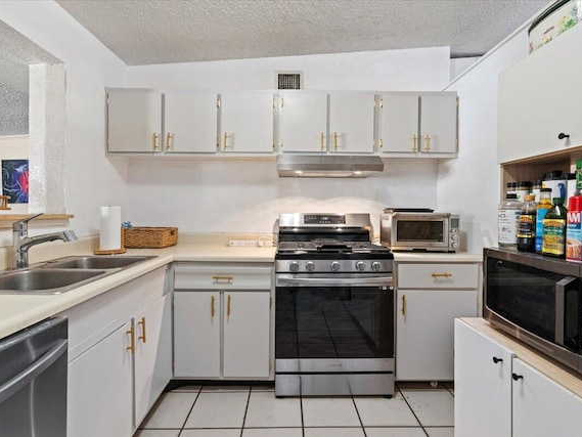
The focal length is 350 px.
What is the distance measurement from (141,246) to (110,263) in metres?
0.47

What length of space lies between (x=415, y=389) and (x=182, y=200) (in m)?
2.27

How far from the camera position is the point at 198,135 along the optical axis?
8.47 ft

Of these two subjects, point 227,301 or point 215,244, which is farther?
point 215,244

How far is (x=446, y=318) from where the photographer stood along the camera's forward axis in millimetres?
2287

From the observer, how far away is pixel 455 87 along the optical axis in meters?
2.66

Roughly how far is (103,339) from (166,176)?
1.76 m

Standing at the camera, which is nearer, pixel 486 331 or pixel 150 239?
pixel 486 331

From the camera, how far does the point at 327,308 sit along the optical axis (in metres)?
2.20

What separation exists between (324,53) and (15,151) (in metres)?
2.33

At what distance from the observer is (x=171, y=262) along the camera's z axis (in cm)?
225

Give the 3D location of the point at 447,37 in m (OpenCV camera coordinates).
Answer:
(1.22, -1.41, 2.69)

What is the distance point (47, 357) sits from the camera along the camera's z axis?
1023mm

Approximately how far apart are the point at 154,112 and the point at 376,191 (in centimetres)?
187

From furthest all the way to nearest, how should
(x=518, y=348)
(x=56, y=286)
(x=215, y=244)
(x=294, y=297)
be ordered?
(x=215, y=244) → (x=294, y=297) → (x=56, y=286) → (x=518, y=348)

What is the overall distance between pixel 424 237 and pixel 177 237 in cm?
194

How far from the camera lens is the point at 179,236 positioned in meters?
2.90

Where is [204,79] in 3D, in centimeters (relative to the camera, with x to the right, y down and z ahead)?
(-73, -116, 290)

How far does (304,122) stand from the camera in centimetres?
258

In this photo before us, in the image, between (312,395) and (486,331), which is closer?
(486,331)

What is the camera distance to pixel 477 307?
89.8 inches

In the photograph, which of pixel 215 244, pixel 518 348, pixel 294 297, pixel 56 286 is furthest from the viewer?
pixel 215 244

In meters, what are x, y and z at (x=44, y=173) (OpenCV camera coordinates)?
(-1.47, -0.27, 2.08)
